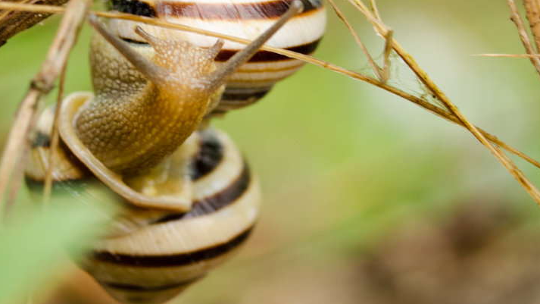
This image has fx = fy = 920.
Operator: Okay, and how long is the lower snail shell at (163, 235)?
Robot: 0.022 m
Operator: The pair of mating snails at (176, 107) is how far from the camera?
Robot: 0.080 m
